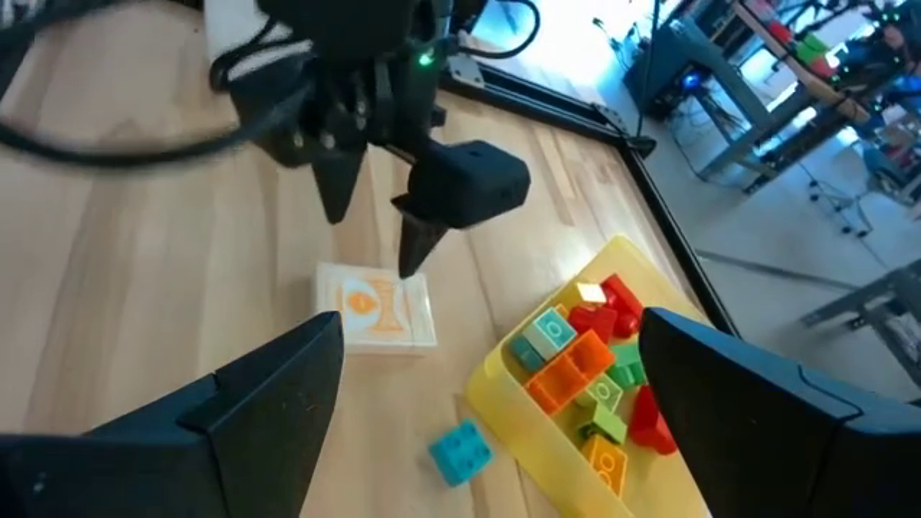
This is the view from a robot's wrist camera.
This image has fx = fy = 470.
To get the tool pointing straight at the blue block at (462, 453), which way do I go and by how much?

left 0.8 cm and down 18.3 cm

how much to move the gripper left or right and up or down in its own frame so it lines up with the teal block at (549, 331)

right 6.4 cm and down 14.0 cm

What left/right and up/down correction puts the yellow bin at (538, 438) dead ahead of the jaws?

right 4.5 cm and down 17.7 cm

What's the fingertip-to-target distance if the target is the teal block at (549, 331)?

29.2 cm

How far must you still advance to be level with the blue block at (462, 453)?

15.7 cm

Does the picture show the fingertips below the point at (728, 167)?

yes

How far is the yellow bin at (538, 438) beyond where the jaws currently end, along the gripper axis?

16.5 cm

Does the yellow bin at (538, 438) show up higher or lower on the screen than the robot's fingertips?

lower

